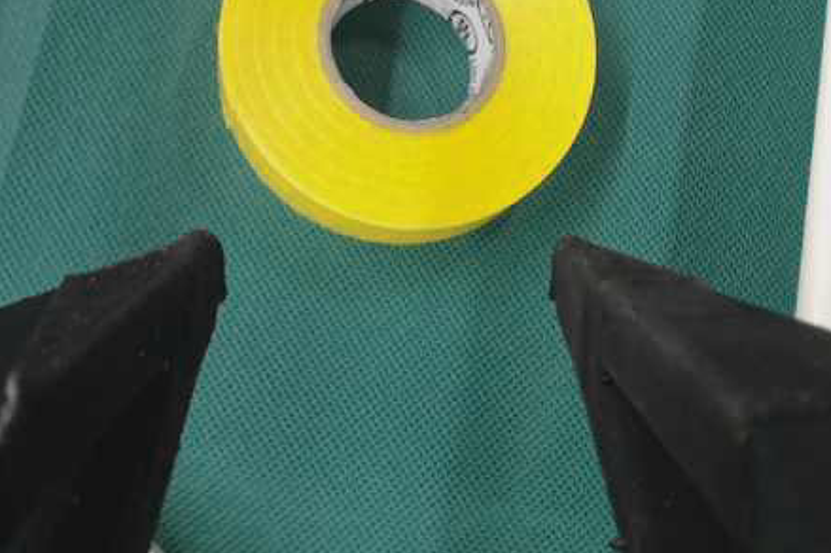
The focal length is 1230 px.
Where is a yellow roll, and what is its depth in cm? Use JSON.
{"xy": [290, 112], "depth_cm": 22.8}
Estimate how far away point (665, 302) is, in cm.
12.0
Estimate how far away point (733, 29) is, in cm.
26.8
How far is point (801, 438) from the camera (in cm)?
8.6
